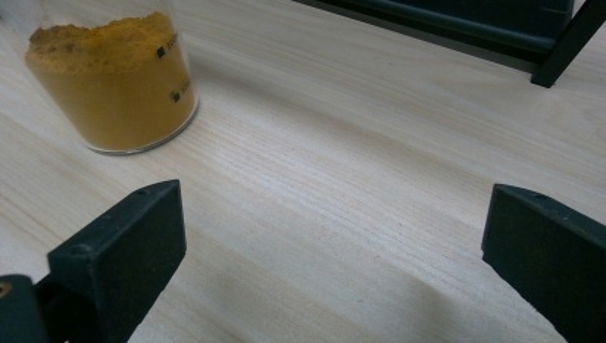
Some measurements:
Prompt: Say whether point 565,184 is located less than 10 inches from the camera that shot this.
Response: Yes

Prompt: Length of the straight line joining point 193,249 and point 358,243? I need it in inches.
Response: 3.2

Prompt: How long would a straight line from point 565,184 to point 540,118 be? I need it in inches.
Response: 2.2

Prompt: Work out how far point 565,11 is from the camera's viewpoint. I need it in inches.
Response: 10.1

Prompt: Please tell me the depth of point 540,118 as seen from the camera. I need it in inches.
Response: 8.5

